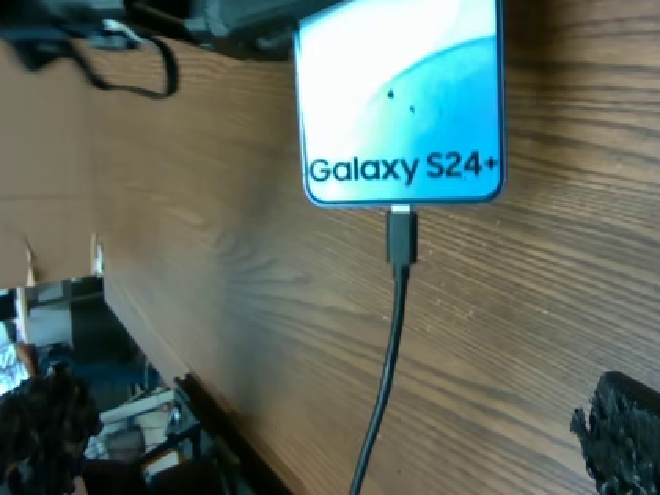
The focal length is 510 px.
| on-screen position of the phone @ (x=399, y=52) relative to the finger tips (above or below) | above |
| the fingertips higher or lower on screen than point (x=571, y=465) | higher |
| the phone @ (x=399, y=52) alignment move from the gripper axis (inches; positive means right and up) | (0.7, 1.9) |
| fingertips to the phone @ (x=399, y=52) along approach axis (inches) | 4.4 |
